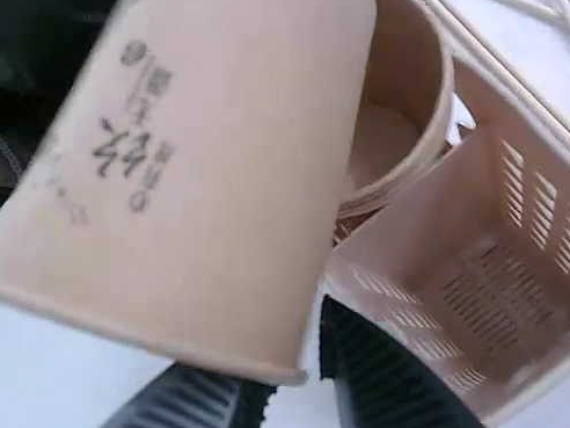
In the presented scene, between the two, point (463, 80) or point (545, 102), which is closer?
point (463, 80)

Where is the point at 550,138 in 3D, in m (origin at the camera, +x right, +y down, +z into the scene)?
(0.074, -0.021, 0.145)

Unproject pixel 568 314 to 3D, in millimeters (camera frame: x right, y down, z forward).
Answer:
(136, 48, 249)

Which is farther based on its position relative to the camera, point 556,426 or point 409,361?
point 556,426

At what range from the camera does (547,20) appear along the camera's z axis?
0.946 feet

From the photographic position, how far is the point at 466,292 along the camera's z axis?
0.268 m

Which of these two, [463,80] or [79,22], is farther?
[79,22]

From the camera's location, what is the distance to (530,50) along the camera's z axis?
289mm

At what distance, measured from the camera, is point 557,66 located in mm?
283

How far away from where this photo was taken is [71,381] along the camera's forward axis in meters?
0.355

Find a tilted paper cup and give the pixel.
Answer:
[211,138]

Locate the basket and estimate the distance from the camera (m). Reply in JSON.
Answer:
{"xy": [523, 255], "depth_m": 0.260}

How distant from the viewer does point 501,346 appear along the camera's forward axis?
0.259 meters

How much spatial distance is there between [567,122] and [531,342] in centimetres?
11.6

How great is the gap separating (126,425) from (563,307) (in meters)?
0.214

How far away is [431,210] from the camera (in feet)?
0.655

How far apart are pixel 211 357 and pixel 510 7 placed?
0.885ft

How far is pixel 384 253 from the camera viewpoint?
212 millimetres

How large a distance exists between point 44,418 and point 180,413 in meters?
0.284
